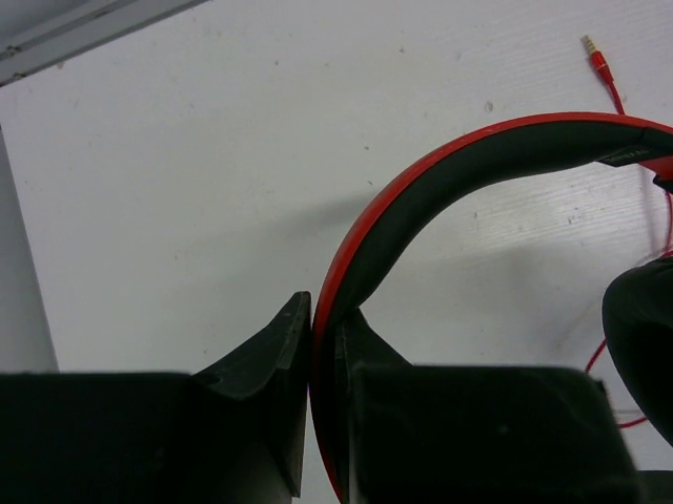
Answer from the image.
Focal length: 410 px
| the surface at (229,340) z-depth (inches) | 14.8 |
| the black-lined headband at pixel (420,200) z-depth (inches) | 4.7 |
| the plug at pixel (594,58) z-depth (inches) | 11.2 |
